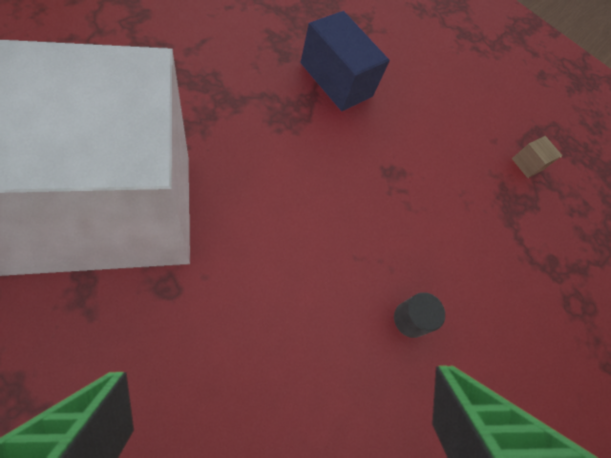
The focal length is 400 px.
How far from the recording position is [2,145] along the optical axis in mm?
143

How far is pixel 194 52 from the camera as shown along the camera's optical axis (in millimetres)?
292

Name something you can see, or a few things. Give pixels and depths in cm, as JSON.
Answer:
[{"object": "block", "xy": [343, 60], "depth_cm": 26.4}, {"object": "box", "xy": [91, 158], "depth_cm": 14.7}, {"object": "cylinder", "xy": [419, 315], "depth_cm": 21.4}]

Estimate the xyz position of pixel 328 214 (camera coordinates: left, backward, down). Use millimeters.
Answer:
(-15, -256, -10)

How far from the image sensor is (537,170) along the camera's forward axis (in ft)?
0.95

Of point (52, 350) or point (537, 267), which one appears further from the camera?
point (537, 267)

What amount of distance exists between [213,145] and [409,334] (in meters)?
0.17

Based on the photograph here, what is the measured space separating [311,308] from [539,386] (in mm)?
143

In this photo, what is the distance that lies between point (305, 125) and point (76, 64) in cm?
15.2

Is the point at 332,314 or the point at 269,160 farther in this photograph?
the point at 269,160

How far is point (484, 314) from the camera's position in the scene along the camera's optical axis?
247mm

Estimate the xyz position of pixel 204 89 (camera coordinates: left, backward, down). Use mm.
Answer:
(71, -280, -99)

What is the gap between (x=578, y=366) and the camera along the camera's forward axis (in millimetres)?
244

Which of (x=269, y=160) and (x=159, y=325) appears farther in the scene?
(x=269, y=160)

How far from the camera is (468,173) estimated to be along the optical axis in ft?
0.96

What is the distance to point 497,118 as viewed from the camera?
321 mm

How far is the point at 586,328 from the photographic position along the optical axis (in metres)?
0.26

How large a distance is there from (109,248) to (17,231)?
0.04m
